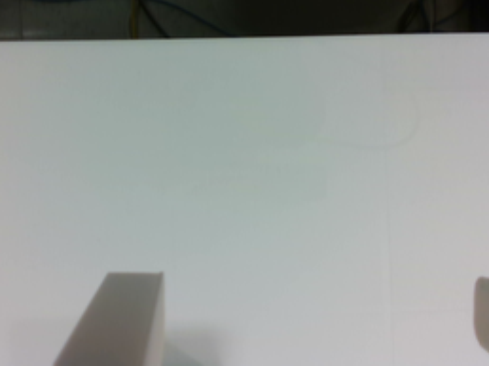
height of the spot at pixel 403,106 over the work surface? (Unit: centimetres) around 0.0 cm
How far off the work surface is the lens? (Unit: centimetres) around 30.8 cm
